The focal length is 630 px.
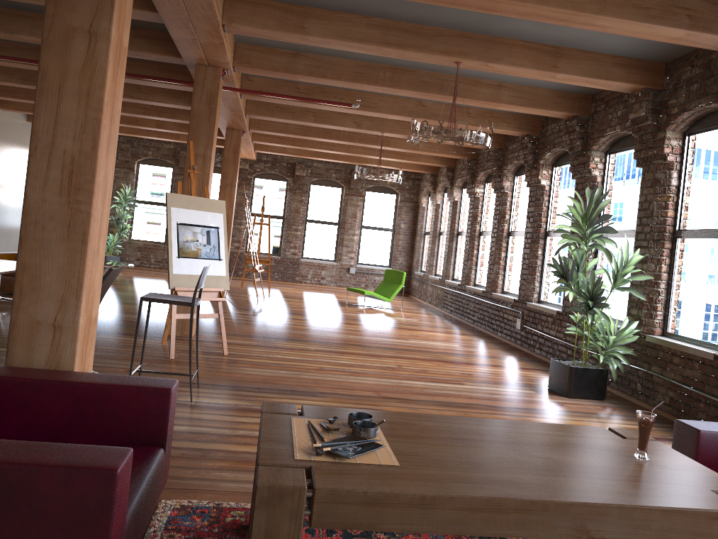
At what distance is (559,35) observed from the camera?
5.72 meters

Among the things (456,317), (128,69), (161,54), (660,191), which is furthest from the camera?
(456,317)

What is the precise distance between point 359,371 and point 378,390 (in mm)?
721

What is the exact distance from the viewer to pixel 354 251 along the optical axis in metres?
16.7

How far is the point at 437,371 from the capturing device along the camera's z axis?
6.78m

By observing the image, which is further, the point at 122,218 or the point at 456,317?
the point at 122,218

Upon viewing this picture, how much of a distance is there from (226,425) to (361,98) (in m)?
5.77

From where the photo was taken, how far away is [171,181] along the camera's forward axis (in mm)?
16117

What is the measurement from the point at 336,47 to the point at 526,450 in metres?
4.59

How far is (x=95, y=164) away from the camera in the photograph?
2.74 meters

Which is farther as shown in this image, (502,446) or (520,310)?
(520,310)

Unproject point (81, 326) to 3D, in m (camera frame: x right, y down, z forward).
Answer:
(-1.23, 0.25, 2.80)

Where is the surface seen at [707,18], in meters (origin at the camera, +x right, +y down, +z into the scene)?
(2.62, -1.89, 4.64)

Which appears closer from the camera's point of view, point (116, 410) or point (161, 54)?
point (116, 410)

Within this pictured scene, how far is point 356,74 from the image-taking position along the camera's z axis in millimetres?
7230

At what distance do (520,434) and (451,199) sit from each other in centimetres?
1122

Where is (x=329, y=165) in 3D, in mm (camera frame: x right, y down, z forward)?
(-765, -2734, 16412)

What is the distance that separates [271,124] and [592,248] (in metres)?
7.02

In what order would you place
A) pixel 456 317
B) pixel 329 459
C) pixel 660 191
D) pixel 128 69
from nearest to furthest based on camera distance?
1. pixel 329 459
2. pixel 660 191
3. pixel 128 69
4. pixel 456 317

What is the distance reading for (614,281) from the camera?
19.9 ft

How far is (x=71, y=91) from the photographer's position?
2.71 metres

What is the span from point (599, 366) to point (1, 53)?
8201 mm

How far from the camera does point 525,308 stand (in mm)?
9168
